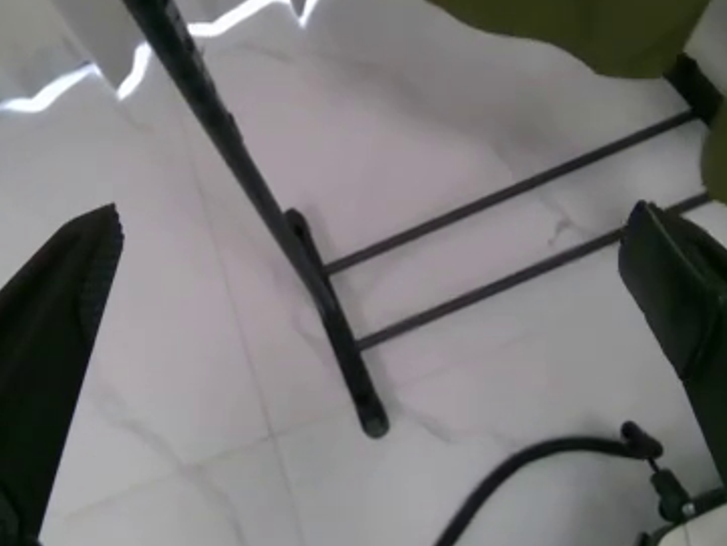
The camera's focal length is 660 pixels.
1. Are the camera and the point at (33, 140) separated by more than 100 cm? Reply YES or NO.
YES
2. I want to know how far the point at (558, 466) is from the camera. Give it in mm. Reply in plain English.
The point at (558, 466) has a depth from the camera of 944 mm.
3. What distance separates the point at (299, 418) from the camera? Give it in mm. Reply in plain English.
From the lens, the point at (299, 418) is about 1019 mm away.
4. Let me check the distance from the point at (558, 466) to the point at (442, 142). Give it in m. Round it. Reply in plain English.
The direct distance between the point at (558, 466) and the point at (442, 142) works out to 0.57 m.
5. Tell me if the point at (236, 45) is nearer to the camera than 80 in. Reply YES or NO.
YES
